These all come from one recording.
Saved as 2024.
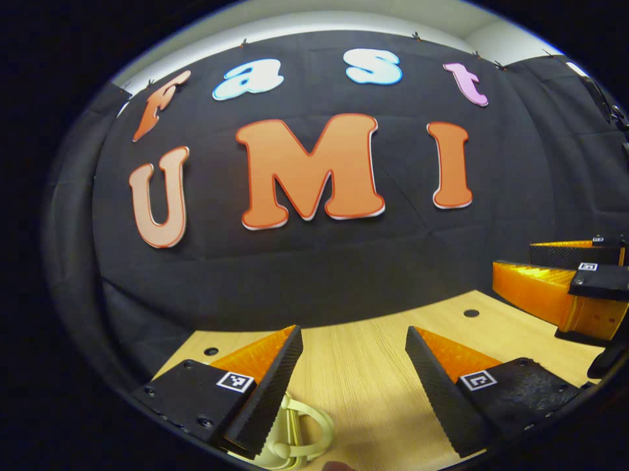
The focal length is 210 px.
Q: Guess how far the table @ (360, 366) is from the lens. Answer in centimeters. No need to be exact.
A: 46
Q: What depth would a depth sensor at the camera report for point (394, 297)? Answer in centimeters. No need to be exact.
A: 60
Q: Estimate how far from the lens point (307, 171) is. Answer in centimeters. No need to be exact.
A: 52
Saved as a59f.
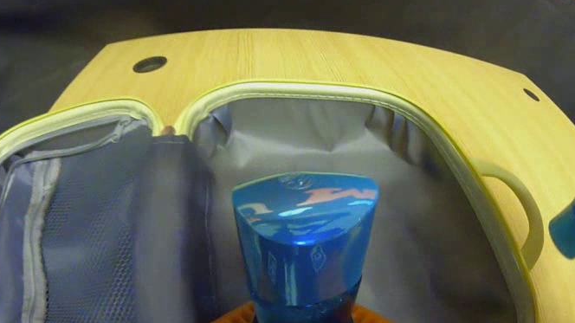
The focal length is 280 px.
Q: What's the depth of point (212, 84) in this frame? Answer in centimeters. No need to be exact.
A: 34
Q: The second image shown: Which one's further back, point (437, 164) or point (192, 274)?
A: point (437, 164)
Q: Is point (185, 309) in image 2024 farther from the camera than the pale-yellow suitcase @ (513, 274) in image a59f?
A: yes
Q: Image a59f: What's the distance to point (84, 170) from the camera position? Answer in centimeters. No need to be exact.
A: 20
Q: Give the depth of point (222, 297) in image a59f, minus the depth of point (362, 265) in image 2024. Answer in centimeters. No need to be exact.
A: -42
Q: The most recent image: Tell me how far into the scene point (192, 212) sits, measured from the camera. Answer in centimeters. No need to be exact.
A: 15
